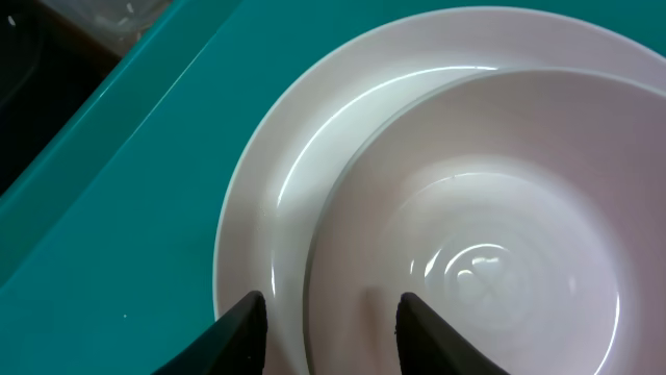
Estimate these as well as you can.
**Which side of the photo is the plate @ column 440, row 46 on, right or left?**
Right.

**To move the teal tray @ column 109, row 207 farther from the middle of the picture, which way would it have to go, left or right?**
Left.

